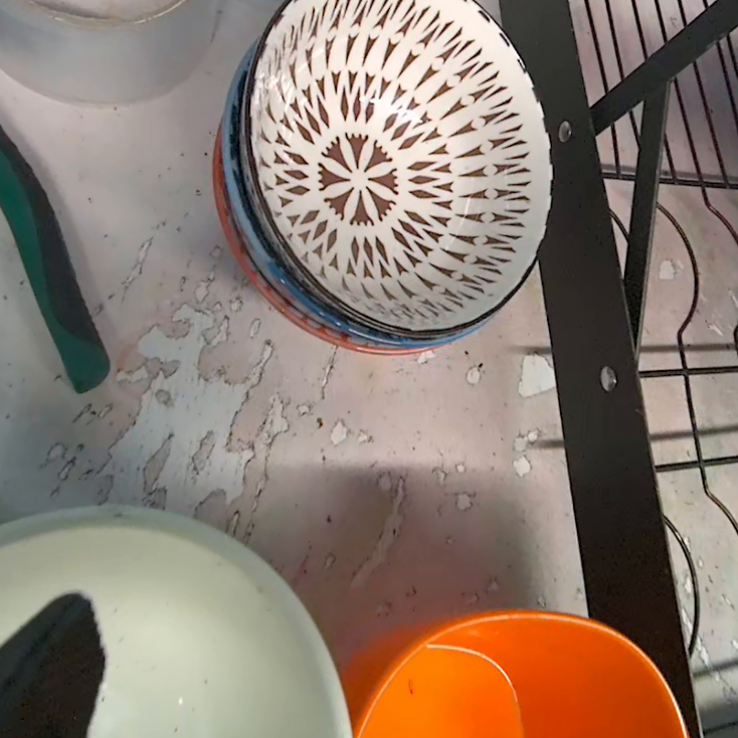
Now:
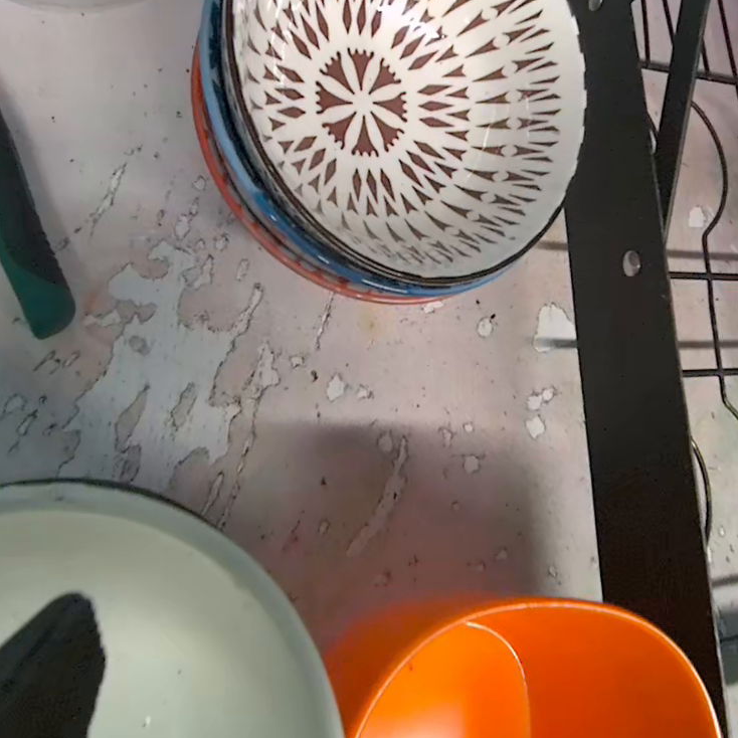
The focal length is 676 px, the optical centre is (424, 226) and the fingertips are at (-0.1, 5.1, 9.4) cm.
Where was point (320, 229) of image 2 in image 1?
[323, 291]
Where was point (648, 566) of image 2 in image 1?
[629, 610]
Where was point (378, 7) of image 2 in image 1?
[371, 98]
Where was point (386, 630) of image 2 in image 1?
[386, 645]
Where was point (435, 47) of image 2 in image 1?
[421, 129]
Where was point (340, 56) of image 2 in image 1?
[338, 140]
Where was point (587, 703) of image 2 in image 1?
[572, 714]
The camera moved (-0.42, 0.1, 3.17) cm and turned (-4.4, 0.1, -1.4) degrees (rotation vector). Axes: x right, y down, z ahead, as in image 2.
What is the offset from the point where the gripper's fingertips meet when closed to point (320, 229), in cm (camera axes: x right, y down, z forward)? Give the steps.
Match in image 1: (323, 291)
Lens distortion: small
With the camera's turn undone = (323, 291) rotated by (4.4, -0.1, 1.4) degrees = (321, 236)
Parallax in y = 236 - 229 = 7 px, too small to triangulate
Depth by eye ≈ 16.2 cm
Right of the camera = (x - centre x) · depth / focal length = (320 - 424) · 16.2 / 676 = -2.5 cm
Down from the camera = (y - centre y) · depth / focal length = (229 - 226) · 16.2 / 676 = 0.1 cm
Offset = (right, down, depth) - fingertips = (-2.5, 0.1, 16.2) - (-0.1, 5.1, 9.4) = (-2.4, -5.0, 6.8) cm
Is that point where the fingertips would close? no
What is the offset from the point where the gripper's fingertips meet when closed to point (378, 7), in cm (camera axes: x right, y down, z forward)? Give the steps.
Match in image 1: (371, 98)
Lens distortion: small, but non-square pixels can throw off triangulation
Depth by eye ≈ 22.4 cm
Right of the camera ≈ -1.5 cm
Down from the camera ≈ -6.8 cm
Offset = (right, down, depth) - fingertips = (-1.5, -6.8, 22.4) - (-0.1, 5.1, 9.4) = (-1.4, -11.9, 13.0) cm
Is that point where the fingertips would close? no
